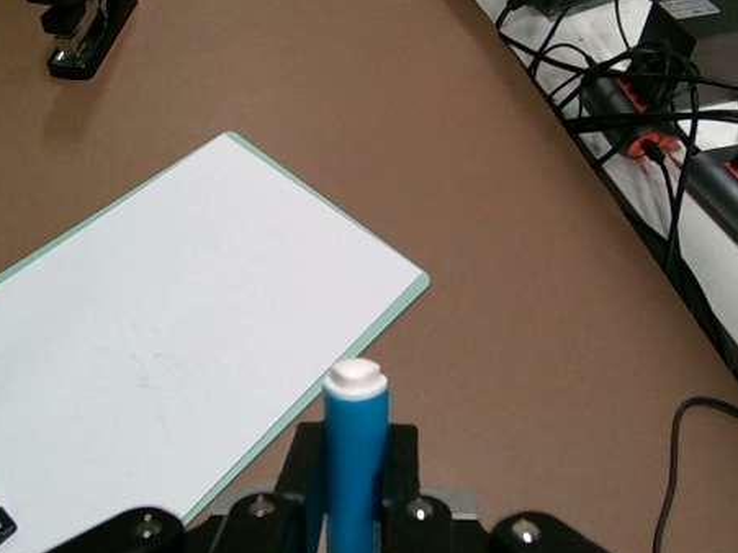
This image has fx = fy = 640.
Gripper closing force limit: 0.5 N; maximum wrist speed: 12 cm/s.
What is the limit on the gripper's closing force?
The gripper's closing force is limited to 0.5 N.
From this vantage point, how far off is pixel [218, 521]? Roughly is fine.
13 centimeters
is pixel [182, 511] more distant from the lens than pixel [298, 552]
Return a boolean.
true
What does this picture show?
A black gripper holds a blue marker with a white end over a brown surface, beside a whiteboard with a pale green edge and a tangle of black cables.
So is pixel [645, 74] further from the camera than 27 centimeters, would you say? Return a boolean.
true
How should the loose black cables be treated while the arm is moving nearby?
Keep the arm clear of them so that it doesn't snag or pull them.
How far into the scene is the blue marker @ [357, 493], counting from the camera? Roughly is fine.
16 centimeters
